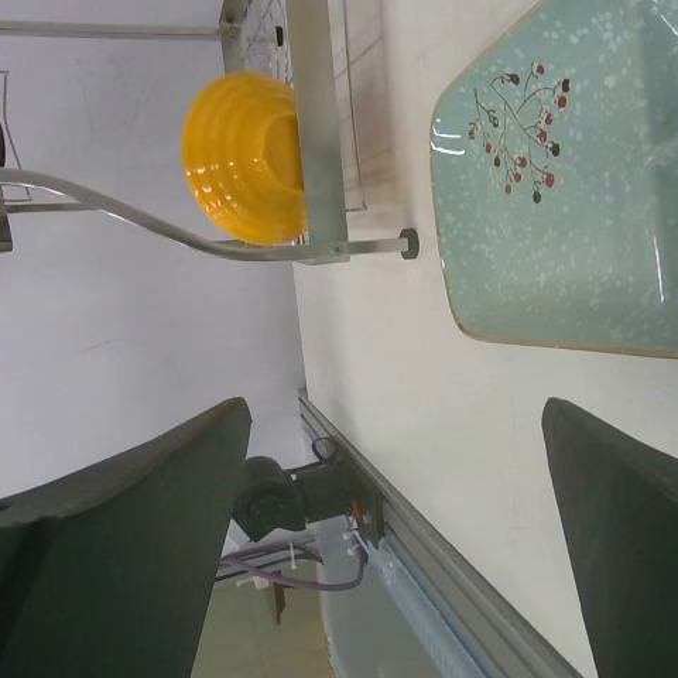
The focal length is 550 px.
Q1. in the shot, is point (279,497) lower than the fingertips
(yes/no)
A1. yes

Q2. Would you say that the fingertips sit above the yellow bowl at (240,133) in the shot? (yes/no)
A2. no

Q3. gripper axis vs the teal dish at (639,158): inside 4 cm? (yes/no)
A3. no

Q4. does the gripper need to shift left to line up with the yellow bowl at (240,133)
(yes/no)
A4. yes

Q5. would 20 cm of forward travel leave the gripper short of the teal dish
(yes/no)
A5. no

